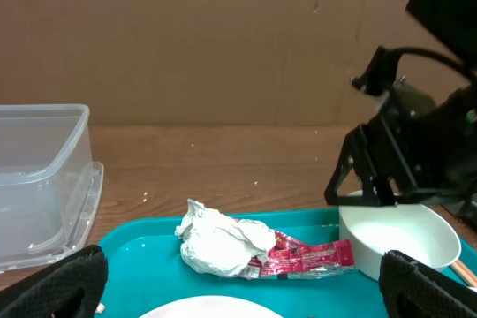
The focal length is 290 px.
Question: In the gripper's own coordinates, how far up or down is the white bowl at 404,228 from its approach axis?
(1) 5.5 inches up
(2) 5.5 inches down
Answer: (2) 5.5 inches down

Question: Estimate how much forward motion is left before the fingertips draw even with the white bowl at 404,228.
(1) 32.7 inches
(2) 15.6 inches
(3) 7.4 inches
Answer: (3) 7.4 inches

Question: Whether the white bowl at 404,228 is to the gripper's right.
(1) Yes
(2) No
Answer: (1) Yes

